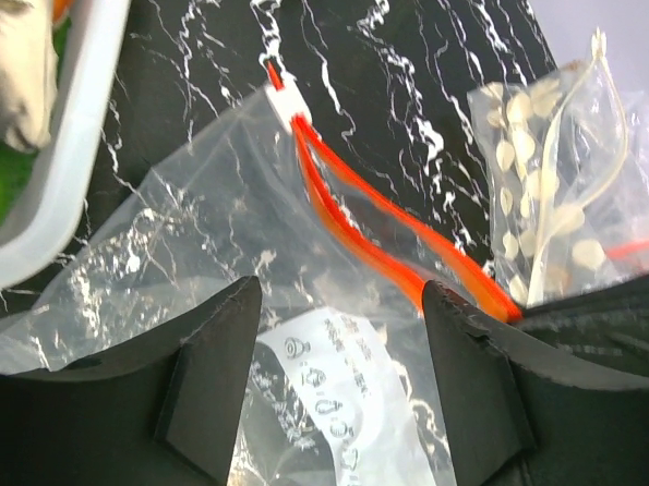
### What distance is the white label at (335, 360) from the robot's fingertips? Reply in plain English.
0.177 m, roughly.

### Determine whether the white basket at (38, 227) is within 0.057 m of the end-effector fingertips.
no

